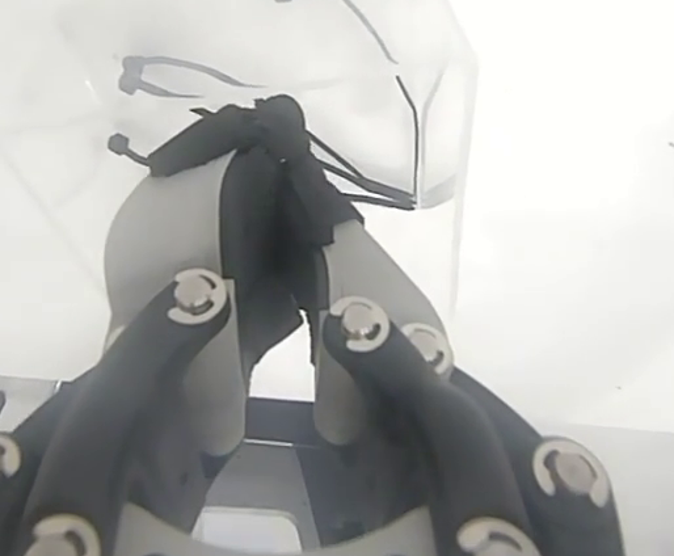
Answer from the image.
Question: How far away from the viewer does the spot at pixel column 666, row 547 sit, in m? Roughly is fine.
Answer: 3.99 m

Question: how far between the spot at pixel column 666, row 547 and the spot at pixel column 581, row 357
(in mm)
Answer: 4336 mm

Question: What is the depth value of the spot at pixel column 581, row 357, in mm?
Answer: 308 mm

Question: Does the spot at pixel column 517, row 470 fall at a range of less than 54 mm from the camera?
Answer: no

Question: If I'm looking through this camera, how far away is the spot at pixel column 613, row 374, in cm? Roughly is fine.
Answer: 33 cm

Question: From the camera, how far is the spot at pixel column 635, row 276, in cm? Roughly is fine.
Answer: 25 cm

